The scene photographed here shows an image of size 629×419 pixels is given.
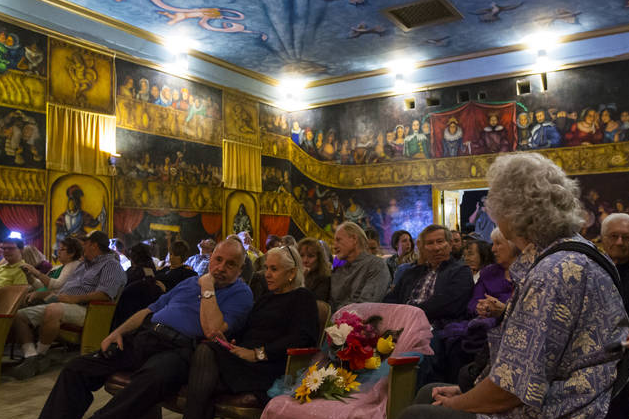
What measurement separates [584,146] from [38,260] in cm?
1238

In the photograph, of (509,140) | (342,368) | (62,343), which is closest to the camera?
(342,368)

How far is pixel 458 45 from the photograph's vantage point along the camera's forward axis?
13.8m

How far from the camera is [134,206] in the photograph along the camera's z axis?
491 inches

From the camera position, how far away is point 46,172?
10.9 m

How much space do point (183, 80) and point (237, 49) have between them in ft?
5.49

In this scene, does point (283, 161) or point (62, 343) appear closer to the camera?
point (62, 343)

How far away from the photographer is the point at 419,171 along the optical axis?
15.1 meters

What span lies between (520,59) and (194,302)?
41.8 feet

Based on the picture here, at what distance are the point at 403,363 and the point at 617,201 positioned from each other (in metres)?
11.5

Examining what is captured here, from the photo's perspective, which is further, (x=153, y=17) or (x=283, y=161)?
(x=283, y=161)

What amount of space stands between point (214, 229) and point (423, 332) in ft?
37.6

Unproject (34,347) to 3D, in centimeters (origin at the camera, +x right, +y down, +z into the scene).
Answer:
(-332, 164, 663)

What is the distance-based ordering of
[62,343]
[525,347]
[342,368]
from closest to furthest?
[525,347] → [342,368] → [62,343]

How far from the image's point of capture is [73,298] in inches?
254

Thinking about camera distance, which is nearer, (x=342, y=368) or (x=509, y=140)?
(x=342, y=368)

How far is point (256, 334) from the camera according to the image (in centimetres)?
370

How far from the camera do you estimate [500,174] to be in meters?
1.97

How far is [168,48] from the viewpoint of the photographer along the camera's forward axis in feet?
44.9

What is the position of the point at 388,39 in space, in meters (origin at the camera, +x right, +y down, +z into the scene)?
(1.99, -4.52, 13.48)

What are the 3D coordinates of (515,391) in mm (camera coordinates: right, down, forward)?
(649, 583, 1636)

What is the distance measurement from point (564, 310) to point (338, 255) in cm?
332

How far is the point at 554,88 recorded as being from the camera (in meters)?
13.1
